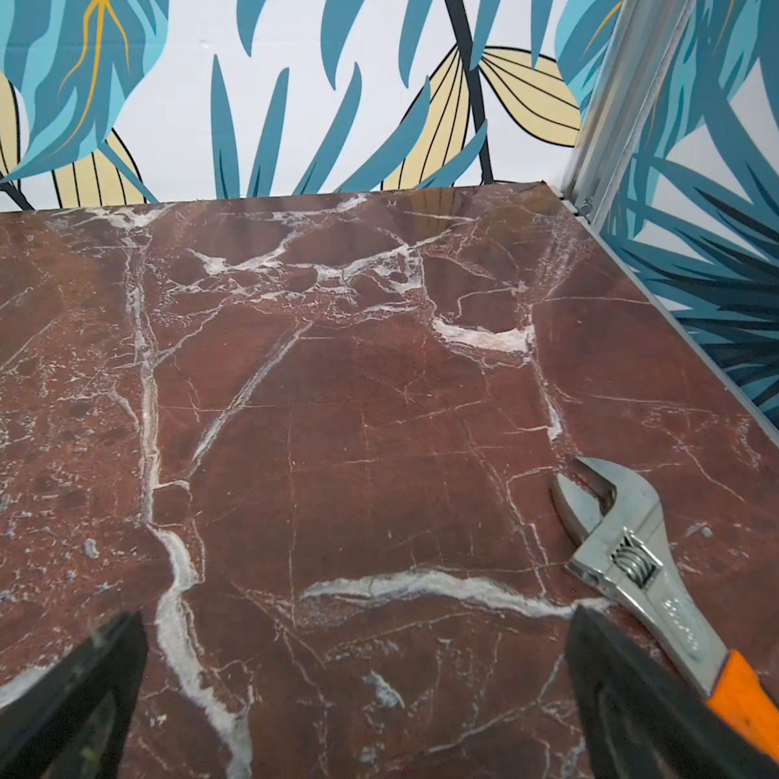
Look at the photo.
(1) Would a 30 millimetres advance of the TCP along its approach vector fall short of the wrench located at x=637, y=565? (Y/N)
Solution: Y
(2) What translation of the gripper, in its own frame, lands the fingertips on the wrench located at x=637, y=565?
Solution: right 115 millimetres, down 53 millimetres and forward 67 millimetres
